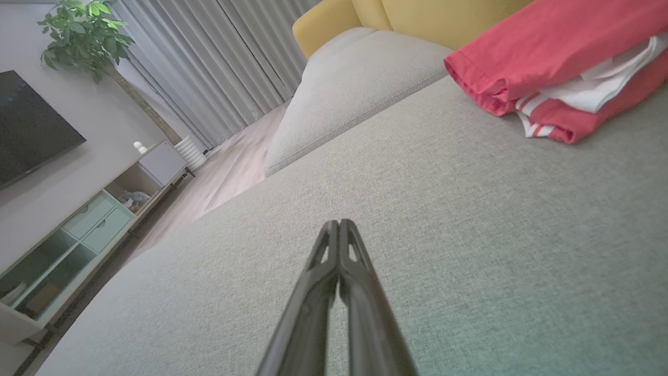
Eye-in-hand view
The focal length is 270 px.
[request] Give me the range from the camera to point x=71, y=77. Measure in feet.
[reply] Roughly 8.5 ft from the viewpoint.
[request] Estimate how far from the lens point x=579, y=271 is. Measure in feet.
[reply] About 0.4 ft.
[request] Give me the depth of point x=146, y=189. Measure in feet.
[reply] 8.5 ft from the camera.
